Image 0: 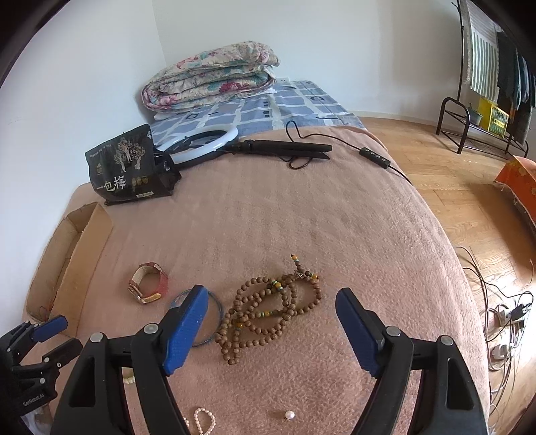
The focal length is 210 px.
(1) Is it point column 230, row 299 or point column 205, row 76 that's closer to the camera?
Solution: point column 230, row 299
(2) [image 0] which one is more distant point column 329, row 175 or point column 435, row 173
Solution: point column 435, row 173
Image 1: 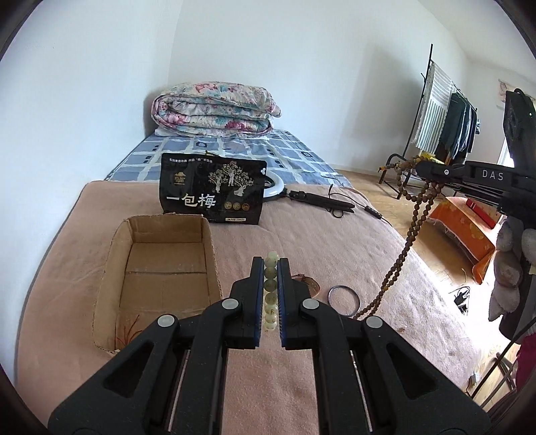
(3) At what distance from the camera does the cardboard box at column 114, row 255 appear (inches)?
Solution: approximately 10.4 inches
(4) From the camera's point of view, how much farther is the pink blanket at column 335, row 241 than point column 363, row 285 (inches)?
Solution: approximately 4.5 inches
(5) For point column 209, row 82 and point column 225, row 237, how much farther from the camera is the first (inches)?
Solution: approximately 21.7 inches
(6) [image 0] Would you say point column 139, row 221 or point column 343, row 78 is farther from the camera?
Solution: point column 343, row 78
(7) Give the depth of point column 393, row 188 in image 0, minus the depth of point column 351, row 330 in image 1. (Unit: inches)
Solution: 9.5 inches
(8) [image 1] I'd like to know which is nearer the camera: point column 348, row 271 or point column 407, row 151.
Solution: point column 348, row 271
